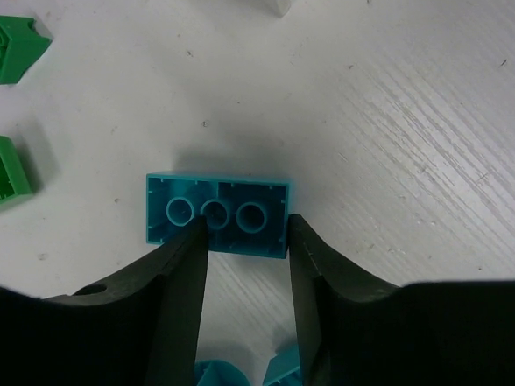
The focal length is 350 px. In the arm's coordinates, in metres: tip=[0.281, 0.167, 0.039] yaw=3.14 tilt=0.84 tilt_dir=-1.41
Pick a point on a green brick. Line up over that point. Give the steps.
Green brick: pixel (3, 184)
Going straight down, the gripper lands at: (249, 223)
Error right in the image ~ -0.126 m
Error up in the image ~ 0.016 m
Image right, in the arm's axes = (cos(yaw), sin(yaw)) = (cos(3.14), sin(3.14)) = (-1.000, 0.002)
Image up, in the arm's axes = (-sin(yaw), cos(yaw)) = (-0.002, -1.000)
Move = error right * image right + error up * image up = -0.126 * (-1.000, 0.002) + 0.016 * (-0.002, -1.000) = (0.126, -0.016) m
Goal = tip + move = (0.281, 0.167) + (0.126, -0.016) = (0.407, 0.151) m
Distance to move = sqrt(0.126**2 + (-0.016)**2) = 0.127 m
Lined up to begin with (within 0.02 m)? 0.127 >= 0.02, so no
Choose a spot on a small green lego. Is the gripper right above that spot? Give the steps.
Small green lego: pixel (16, 46)
Going straight down, the gripper lands at: (249, 223)
Error right in the image ~ -0.117 m
Error up in the image ~ 0.084 m
Image right, in the arm's axes = (cos(yaw), sin(yaw)) = (cos(3.14), sin(3.14)) = (-1.000, 0.002)
Image up, in the arm's axes = (-sin(yaw), cos(yaw)) = (-0.002, -1.000)
Move = error right * image right + error up * image up = -0.117 * (-1.000, 0.002) + 0.084 * (-0.002, -1.000) = (0.117, -0.084) m
Goal = tip + move = (0.281, 0.167) + (0.117, -0.084) = (0.398, 0.083) m
Distance to move = sqrt(0.117**2 + (-0.084)**2) = 0.144 m
Lined up (within 0.02 m)? 0.144 >= 0.02, so no
